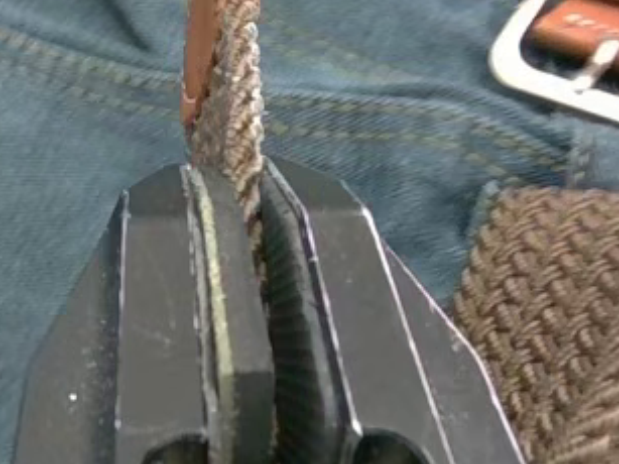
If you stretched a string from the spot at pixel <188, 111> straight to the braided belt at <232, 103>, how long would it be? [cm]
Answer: 2.4
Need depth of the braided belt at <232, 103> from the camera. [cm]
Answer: 8.7
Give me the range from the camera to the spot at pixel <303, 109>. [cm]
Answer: 17.6
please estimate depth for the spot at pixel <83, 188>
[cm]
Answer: 16.4
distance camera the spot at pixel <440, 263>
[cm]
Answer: 16.2
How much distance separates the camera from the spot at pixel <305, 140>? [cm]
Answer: 17.2
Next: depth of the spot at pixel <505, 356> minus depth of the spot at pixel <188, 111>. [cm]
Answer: 2.5
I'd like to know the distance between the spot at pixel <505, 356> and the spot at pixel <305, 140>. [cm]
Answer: 6.3
